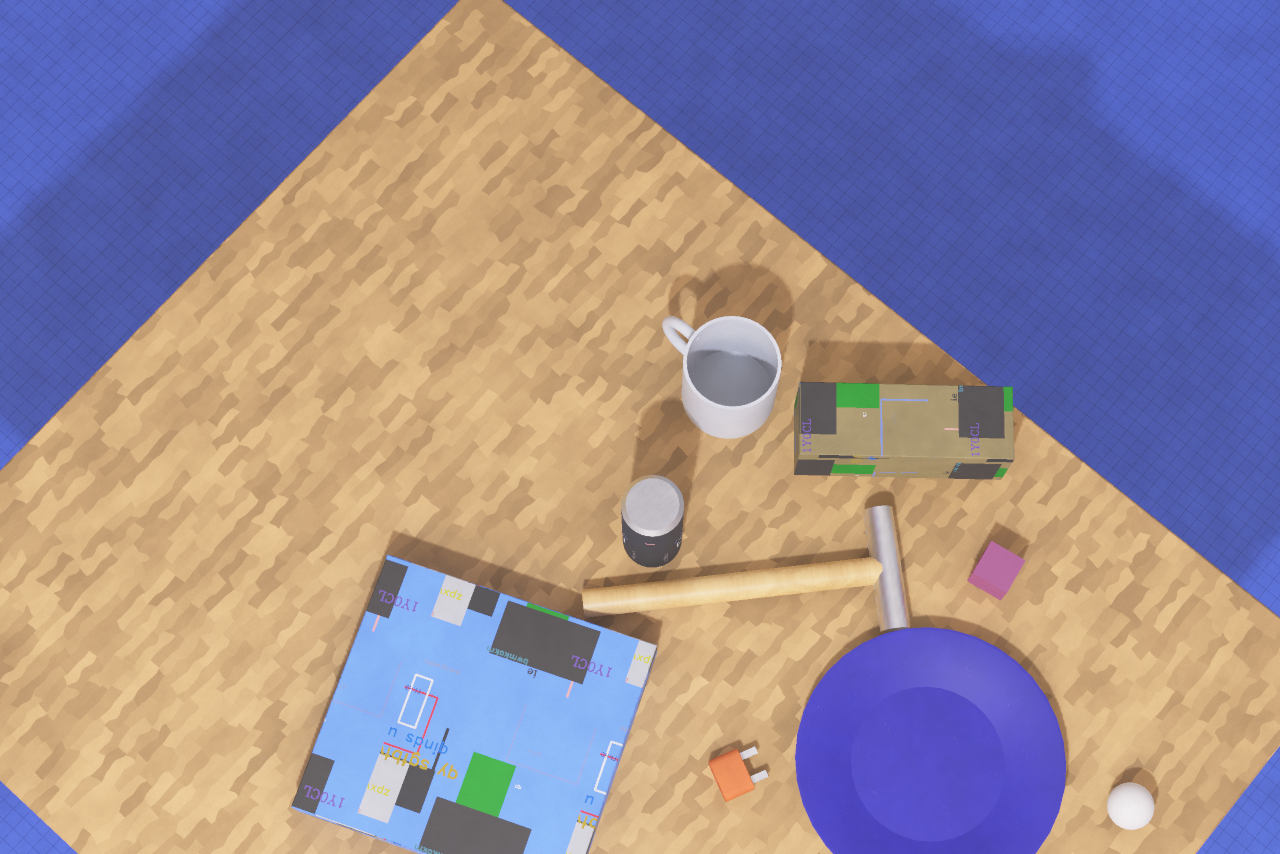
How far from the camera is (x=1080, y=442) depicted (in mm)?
2756

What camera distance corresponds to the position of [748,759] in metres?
1.82

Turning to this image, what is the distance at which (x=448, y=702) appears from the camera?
179.0cm

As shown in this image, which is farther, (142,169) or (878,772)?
(142,169)

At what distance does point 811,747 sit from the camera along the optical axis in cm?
180.4

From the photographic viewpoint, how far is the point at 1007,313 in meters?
2.81

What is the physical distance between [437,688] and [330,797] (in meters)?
0.13

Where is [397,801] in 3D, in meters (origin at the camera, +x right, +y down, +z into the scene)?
(-0.205, 0.317, 1.767)

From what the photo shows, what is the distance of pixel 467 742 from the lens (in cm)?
178.0

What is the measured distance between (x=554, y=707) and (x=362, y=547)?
0.772ft

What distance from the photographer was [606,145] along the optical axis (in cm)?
197.7

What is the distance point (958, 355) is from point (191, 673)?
1293 mm

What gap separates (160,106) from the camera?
113.87 inches

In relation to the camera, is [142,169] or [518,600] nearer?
[518,600]

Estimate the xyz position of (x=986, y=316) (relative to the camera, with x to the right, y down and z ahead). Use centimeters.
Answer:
(46.6, -14.9, 280.4)

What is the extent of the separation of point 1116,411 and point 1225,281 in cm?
24.2

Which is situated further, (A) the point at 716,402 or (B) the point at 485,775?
(A) the point at 716,402
